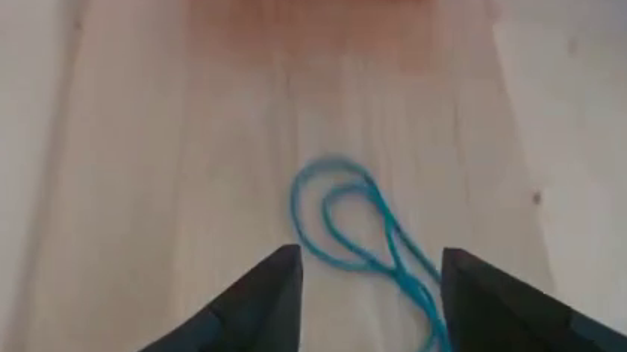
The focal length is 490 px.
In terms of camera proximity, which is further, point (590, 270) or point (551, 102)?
point (551, 102)

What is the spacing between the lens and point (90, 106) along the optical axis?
0.663 feet

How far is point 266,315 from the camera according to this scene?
0.071 m

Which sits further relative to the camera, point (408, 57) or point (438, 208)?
point (408, 57)

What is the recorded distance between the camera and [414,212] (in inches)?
7.32

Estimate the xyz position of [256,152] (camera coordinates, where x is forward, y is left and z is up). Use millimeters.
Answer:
(195, 23, 9)

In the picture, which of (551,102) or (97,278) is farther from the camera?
(551,102)

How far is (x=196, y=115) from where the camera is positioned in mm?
202

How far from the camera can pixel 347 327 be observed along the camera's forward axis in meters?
0.167

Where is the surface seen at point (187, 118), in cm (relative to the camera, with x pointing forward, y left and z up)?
(20.1, 5.2, 2.4)

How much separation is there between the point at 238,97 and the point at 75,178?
7.1 cm

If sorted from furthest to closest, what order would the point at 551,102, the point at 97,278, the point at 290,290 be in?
the point at 551,102, the point at 97,278, the point at 290,290

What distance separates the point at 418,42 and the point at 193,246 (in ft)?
0.441

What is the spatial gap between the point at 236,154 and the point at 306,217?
0.039 meters

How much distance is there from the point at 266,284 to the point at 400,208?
11.2cm

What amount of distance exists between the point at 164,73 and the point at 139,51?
0.056ft

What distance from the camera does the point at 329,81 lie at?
0.693ft

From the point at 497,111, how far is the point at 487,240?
0.197 feet

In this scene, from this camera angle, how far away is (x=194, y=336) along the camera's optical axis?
65mm

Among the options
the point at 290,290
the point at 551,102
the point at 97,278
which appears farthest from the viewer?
the point at 551,102

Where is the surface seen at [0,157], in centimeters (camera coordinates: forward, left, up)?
(19.1, 12.2, 0.7)

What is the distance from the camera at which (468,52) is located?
0.722 ft

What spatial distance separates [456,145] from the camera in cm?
19.9
